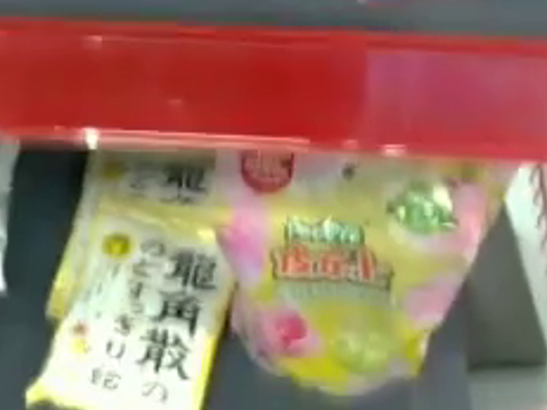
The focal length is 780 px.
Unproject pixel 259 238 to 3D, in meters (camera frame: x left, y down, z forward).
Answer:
(0.011, 0.022, 0.516)

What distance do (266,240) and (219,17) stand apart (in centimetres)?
29.2

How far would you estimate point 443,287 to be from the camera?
51.0 cm

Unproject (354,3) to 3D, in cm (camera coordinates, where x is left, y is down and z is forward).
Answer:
(-2.4, -6.1, 23.6)

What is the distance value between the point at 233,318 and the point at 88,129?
0.381 meters

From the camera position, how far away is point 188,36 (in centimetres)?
23.4

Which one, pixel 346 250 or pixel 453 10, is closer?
pixel 453 10

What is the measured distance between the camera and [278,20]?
236 mm

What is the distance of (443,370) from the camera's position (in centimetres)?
61.8

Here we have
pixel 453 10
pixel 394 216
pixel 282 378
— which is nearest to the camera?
pixel 453 10

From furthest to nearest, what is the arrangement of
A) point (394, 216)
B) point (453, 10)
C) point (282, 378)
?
point (282, 378) → point (394, 216) → point (453, 10)

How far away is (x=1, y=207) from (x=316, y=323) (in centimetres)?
29.7

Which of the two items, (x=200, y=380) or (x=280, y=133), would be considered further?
(x=200, y=380)

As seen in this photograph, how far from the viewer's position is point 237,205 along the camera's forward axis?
1.674 ft

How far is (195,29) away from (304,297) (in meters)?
0.328

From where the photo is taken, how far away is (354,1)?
0.237 meters

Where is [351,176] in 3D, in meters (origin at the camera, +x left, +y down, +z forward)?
(-0.047, -0.018, 0.487)

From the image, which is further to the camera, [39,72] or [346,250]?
[346,250]

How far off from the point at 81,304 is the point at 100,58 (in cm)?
39.9

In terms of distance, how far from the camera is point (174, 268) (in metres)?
0.628

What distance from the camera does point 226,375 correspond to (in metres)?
0.605

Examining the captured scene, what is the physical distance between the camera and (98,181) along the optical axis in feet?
2.233

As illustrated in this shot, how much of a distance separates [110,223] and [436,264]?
28.2cm
